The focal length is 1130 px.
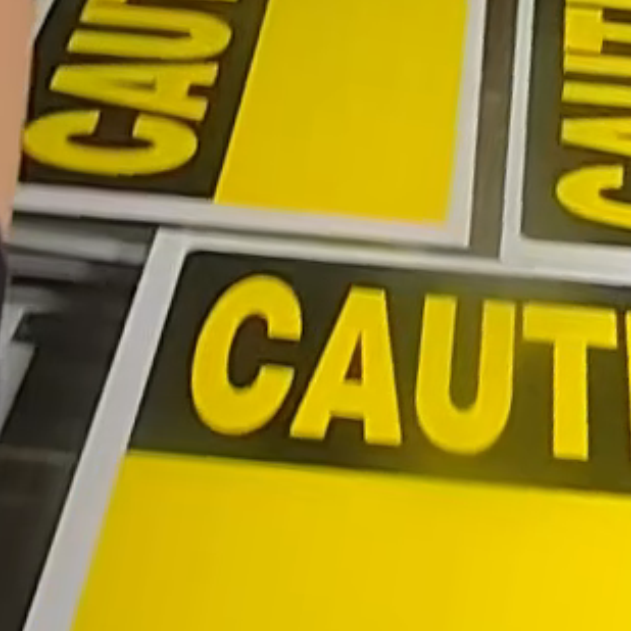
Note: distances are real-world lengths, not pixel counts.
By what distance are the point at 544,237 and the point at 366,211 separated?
0.087m

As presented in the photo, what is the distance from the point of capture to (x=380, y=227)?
0.544m

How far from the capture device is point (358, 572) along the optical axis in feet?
1.377

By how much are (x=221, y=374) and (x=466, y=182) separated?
167 mm

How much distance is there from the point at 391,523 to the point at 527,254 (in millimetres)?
162

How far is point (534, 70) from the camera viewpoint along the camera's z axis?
0.616 metres

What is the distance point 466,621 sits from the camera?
1.362ft

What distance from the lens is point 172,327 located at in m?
0.496

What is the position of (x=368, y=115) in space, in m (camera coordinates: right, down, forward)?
(0.028, -0.104, 0.595)

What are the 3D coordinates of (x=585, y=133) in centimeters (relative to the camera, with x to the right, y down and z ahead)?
(13.9, -9.4, 57.9)

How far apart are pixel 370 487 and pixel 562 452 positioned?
79mm

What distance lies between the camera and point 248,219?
546mm

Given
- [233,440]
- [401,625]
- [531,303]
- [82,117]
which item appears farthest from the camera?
[82,117]

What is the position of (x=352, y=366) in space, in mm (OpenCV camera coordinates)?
(16, 22, 478)

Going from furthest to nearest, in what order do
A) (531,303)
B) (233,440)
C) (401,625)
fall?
(531,303)
(233,440)
(401,625)

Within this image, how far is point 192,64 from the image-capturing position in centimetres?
62.3

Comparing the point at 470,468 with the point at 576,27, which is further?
the point at 576,27

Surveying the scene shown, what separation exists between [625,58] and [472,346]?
232mm

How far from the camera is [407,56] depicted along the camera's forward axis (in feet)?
2.059

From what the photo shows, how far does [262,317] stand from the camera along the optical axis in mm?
498

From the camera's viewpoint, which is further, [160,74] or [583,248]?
[160,74]

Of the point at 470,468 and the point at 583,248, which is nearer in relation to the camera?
the point at 470,468

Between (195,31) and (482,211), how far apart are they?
203 mm
